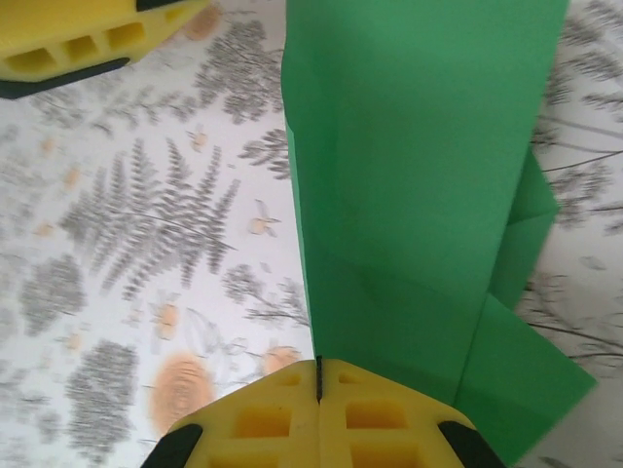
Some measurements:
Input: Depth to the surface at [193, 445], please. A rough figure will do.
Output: around 6 centimeters
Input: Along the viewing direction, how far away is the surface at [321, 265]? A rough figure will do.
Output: around 15 centimeters
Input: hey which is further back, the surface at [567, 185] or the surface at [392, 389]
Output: the surface at [567, 185]
